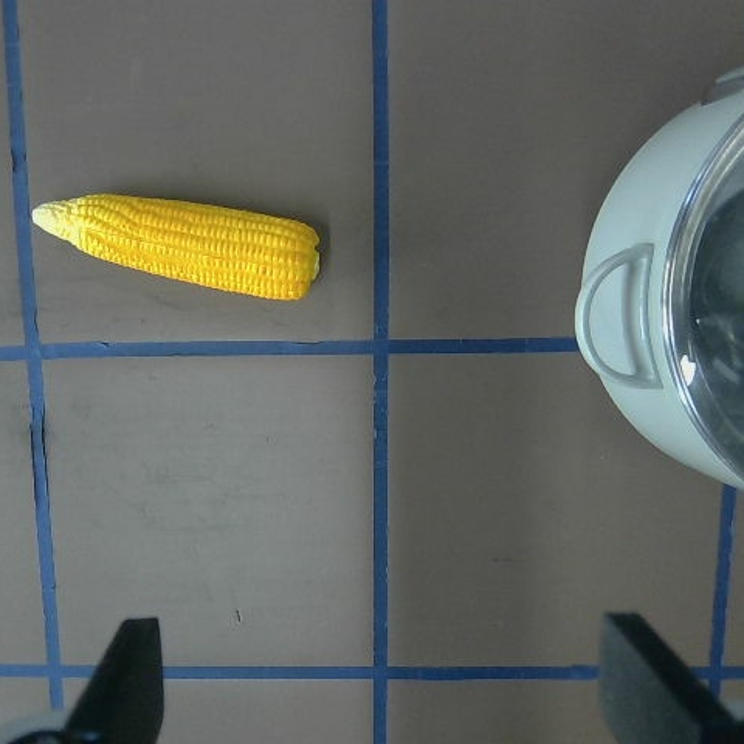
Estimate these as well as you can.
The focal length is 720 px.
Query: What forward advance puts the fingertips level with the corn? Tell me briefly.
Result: Estimated 287 millimeters.
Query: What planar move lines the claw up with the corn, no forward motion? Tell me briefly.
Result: The move is 95 millimeters left and 106 millimeters up.
